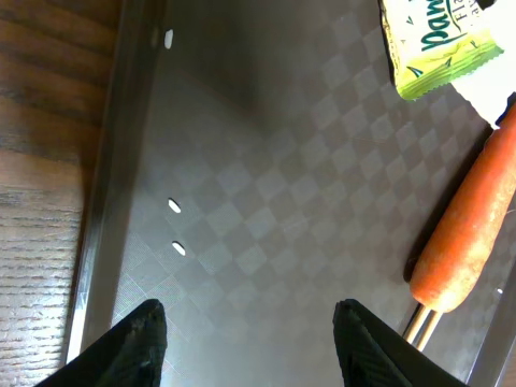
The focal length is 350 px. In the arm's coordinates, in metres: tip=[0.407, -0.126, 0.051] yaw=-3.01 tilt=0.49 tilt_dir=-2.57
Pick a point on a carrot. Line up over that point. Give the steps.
Carrot: pixel (454, 258)
Spot straight below the gripper: (191, 245)
Gap right in the image ~ 0.136 m
Gap up in the image ~ -0.022 m
Image right, in the arm's axes = (cos(yaw), sin(yaw)) = (cos(-3.01), sin(-3.01)) = (-0.991, -0.131)
Image up, in the arm's axes = (-sin(yaw), cos(yaw)) = (0.131, -0.991)
Move = gap right * image right + gap up * image up = 0.136 * (-0.991, -0.131) + (-0.022) * (0.131, -0.991) = (-0.138, 0.004) m
Goal = tip + move = (0.407, -0.126) + (-0.138, 0.004) = (0.269, -0.122) m
Length of the move = sqrt((-0.138)**2 + 0.004**2) = 0.138 m
Already lined up (within 0.02 m)? 0.138 >= 0.02, so no
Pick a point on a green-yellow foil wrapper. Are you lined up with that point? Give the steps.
Green-yellow foil wrapper: pixel (441, 44)
Spot straight below the gripper: (191, 245)
Gap right in the image ~ 0.118 m
Gap up in the image ~ 0.084 m
Image right, in the arm's axes = (cos(yaw), sin(yaw)) = (cos(-3.01), sin(-3.01)) = (-0.991, -0.131)
Image up, in the arm's axes = (-sin(yaw), cos(yaw)) = (0.131, -0.991)
Move = gap right * image right + gap up * image up = 0.118 * (-0.991, -0.131) + 0.084 * (0.131, -0.991) = (-0.106, -0.099) m
Goal = tip + move = (0.407, -0.126) + (-0.106, -0.099) = (0.301, -0.225) m
Length of the move = sqrt((-0.106)**2 + (-0.099)**2) = 0.145 m
Lined up (within 0.02 m)? 0.145 >= 0.02, so no
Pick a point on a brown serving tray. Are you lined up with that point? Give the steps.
Brown serving tray: pixel (264, 130)
Spot straight below the gripper: (191, 245)
Gap right in the image ~ 0.031 m
Gap up in the image ~ 0.045 m
Image right, in the arm's axes = (cos(yaw), sin(yaw)) = (cos(-3.01), sin(-3.01)) = (-0.991, -0.131)
Image up, in the arm's axes = (-sin(yaw), cos(yaw)) = (0.131, -0.991)
Move = gap right * image right + gap up * image up = 0.031 * (-0.991, -0.131) + 0.045 * (0.131, -0.991) = (-0.025, -0.049) m
Goal = tip + move = (0.407, -0.126) + (-0.025, -0.049) = (0.382, -0.175) m
Length of the move = sqrt((-0.025)**2 + (-0.049)**2) = 0.055 m
Lined up (within 0.02 m)? 0.055 >= 0.02, so no
